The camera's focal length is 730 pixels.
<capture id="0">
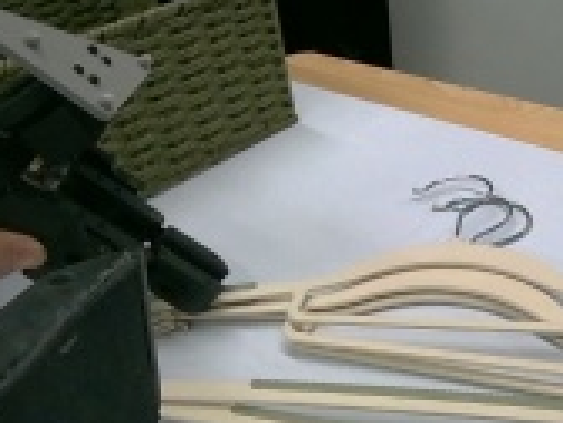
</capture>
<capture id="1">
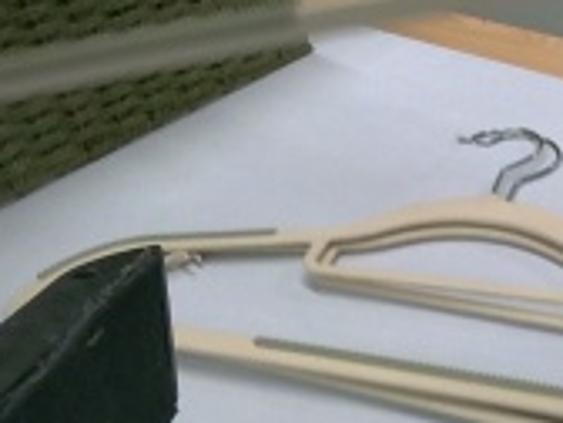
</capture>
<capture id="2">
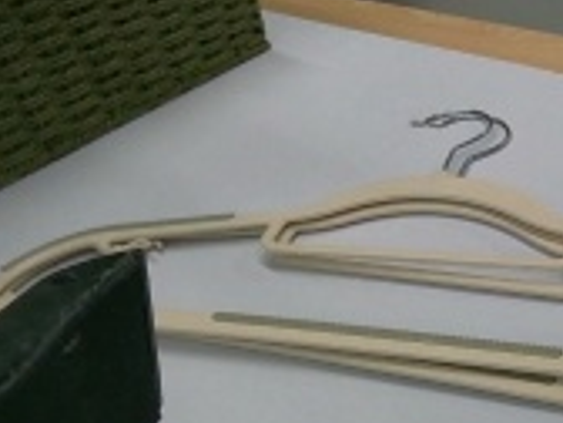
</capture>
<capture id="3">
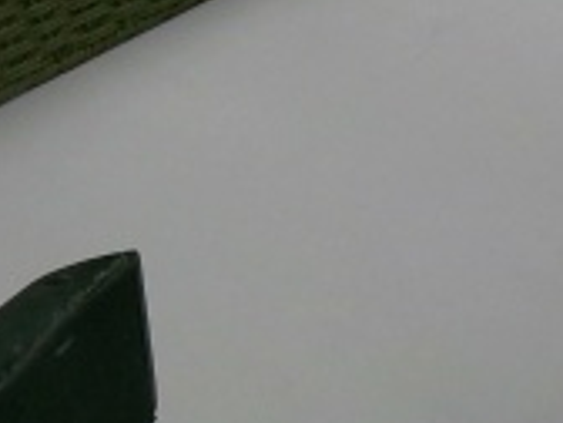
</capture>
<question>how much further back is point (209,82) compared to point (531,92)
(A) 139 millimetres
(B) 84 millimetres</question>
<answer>B</answer>
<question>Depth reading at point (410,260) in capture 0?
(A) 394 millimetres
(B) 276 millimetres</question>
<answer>A</answer>
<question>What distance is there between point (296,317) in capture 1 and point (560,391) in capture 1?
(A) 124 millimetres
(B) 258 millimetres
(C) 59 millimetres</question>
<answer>A</answer>
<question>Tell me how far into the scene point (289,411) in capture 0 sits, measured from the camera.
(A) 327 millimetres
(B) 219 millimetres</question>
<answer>A</answer>
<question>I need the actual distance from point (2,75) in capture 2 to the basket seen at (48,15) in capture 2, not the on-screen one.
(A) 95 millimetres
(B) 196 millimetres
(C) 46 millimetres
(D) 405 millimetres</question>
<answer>C</answer>
